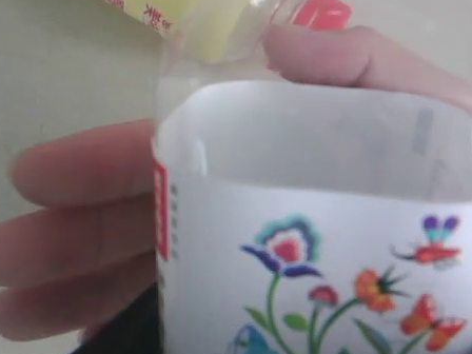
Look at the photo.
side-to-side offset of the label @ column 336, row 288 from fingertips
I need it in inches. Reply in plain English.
Centering the tool tip on the label @ column 336, row 288 calls for a sideways translation of 0.1 inches to the right.
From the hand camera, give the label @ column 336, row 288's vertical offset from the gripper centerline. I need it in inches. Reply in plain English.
To bring the jaws onto the label @ column 336, row 288 vertically in the wrist view, the gripper should travel 1.3 inches up.
